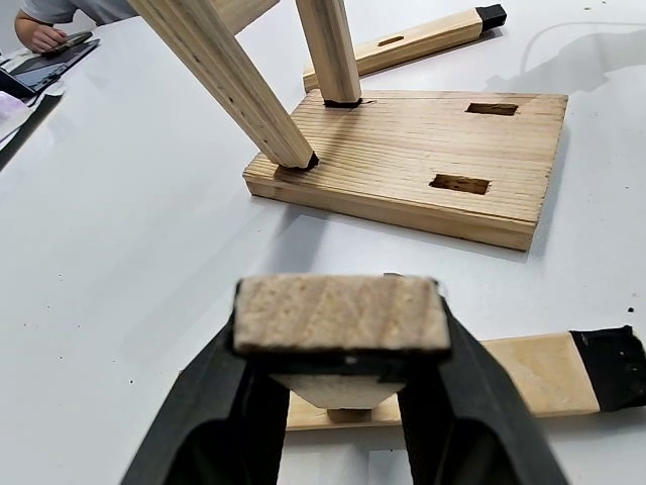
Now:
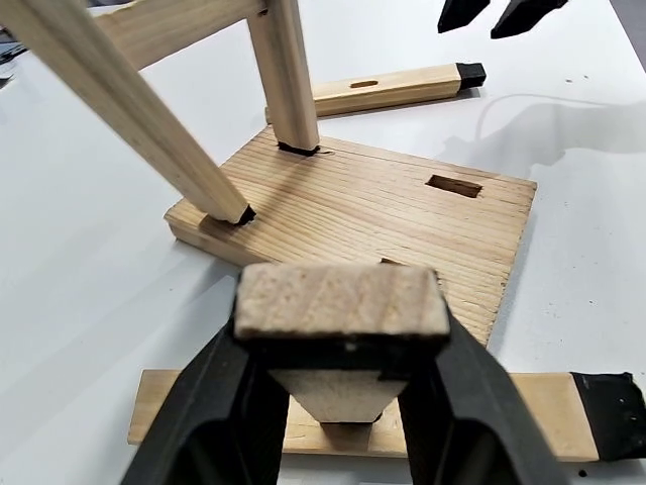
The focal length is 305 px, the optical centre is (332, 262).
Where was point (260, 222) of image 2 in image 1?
[325, 165]
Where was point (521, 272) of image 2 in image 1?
[562, 174]
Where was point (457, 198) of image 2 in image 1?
[496, 118]
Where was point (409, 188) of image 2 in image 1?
[451, 117]
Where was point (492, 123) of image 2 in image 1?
[518, 56]
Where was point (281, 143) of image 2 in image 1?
[327, 102]
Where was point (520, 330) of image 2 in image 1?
[566, 218]
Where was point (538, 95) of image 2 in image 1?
[559, 25]
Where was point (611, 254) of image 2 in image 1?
[642, 149]
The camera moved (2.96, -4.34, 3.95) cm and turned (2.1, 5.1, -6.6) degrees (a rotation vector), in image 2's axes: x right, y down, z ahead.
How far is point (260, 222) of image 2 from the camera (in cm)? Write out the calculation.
Same point in image 1: (325, 165)
Lens distortion: small
Without the rotation = (325, 165) rotated by (-2.1, -5.1, 6.6) degrees = (309, 175)
Disparity in x = 309 - 260 = 49 px
Pixels from centre = 309 - 332 = -23 px
Depth = (focal length * move right - pixels from centre * move ahead) / disparity = (305 * 2.96 - (-23) * 3.95) / 49 = (902.8 - (-90.85)) / 49 = 993.65 / 49 = 20.3 cm
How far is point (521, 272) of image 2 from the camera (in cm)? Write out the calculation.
Same point in image 1: (562, 174)
Lens distortion: small
Without the rotation = (562, 174) rotated by (-2.1, -5.1, 6.6) degrees = (528, 214)
Disparity in y = 214 - 272 = -58 px
Pixels from centre = 214 - 262 = -48 px
Depth = (focal length * move down - pixels from centre * move ahead) / disparity = (305 * (-4.34) - (-48) * 3.95) / (-58) = (-1323.7 - (-189.6)) / (-58) = -1134.1 / (-58) = 19.6 cm
